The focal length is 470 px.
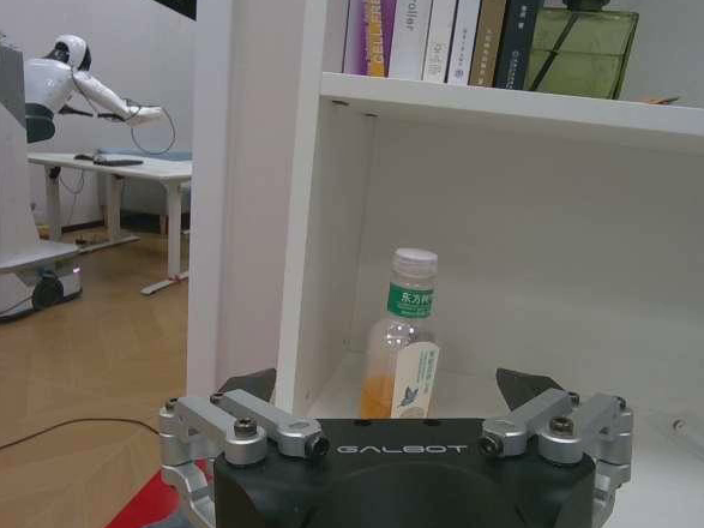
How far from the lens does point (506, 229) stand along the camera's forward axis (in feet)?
1.985

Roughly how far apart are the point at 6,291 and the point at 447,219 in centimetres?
243.9

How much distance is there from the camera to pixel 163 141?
4470mm

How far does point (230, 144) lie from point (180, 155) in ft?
11.816

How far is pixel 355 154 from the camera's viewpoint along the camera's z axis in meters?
0.539

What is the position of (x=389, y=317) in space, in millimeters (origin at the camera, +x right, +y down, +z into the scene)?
(35, 50, 441)

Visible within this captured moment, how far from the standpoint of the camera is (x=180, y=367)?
2072 millimetres

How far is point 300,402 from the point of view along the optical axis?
0.481m

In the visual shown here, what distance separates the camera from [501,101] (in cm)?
35.5

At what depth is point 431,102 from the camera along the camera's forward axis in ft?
1.202

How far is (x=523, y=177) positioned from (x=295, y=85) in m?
0.324

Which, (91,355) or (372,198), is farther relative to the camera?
(91,355)

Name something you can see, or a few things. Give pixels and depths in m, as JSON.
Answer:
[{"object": "green-labelled bottle", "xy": [405, 348], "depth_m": 0.422}]

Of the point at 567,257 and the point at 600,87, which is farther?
the point at 567,257

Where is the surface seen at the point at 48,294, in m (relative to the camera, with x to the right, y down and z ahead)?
(-1.602, 0.162, 2.504)

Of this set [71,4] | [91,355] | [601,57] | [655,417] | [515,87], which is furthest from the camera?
[71,4]

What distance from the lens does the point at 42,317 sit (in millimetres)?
2432

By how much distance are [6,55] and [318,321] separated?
2439 millimetres
